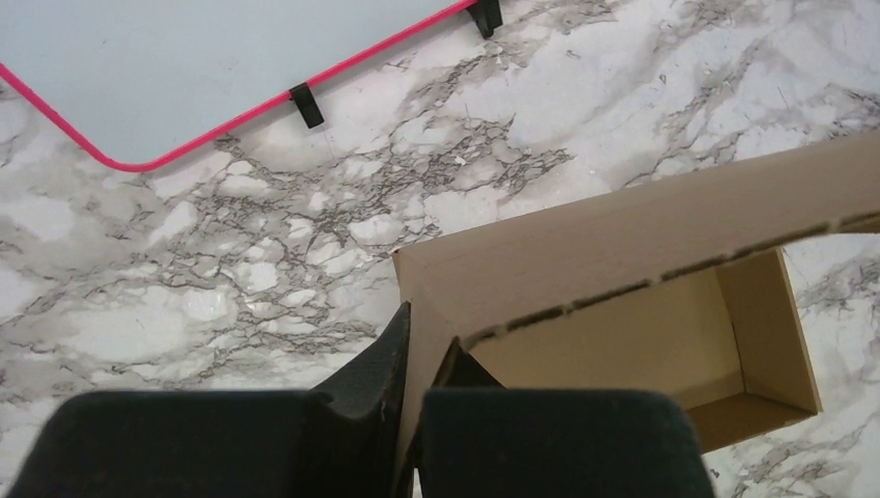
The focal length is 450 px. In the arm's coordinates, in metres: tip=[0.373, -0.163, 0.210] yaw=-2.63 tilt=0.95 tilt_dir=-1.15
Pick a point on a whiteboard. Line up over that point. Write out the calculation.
Whiteboard: pixel (141, 72)
Going straight down, the gripper lands at: (400, 297)
Error right in the image ≈ -0.156 m
Error up in the image ≈ 0.136 m
Image right, in the arm's axes = (cos(yaw), sin(yaw)) = (cos(-2.63), sin(-2.63)) = (-0.872, -0.490)
Image up, in the arm's axes = (-sin(yaw), cos(yaw)) = (0.490, -0.872)
Move = error right * image right + error up * image up = -0.156 * (-0.872, -0.490) + 0.136 * (0.490, -0.872) = (0.203, -0.042) m
Goal = tip + move = (0.373, -0.163) + (0.203, -0.042) = (0.576, -0.205) m
Distance to move = sqrt(0.203^2 + (-0.042)^2) = 0.207 m
Lined up before moving (within 0.02 m)? 0.207 >= 0.02, so no
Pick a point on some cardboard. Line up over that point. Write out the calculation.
Cardboard: pixel (664, 326)
Going straight down, the gripper lands at: (400, 297)
Error right in the image ≈ 0.208 m
Error up in the image ≈ -0.024 m
Image right, in the arm's axes = (cos(yaw), sin(yaw)) = (cos(-2.63), sin(-2.63)) = (-0.872, -0.490)
Image up, in the arm's axes = (-sin(yaw), cos(yaw)) = (0.490, -0.872)
Move = error right * image right + error up * image up = 0.208 * (-0.872, -0.490) + (-0.024) * (0.490, -0.872) = (-0.193, -0.081) m
Goal = tip + move = (0.373, -0.163) + (-0.193, -0.081) = (0.180, -0.244) m
Distance to move = sqrt((-0.193)^2 + (-0.081)^2) = 0.209 m
Lined up before moving (within 0.02 m)? 0.209 >= 0.02, so no
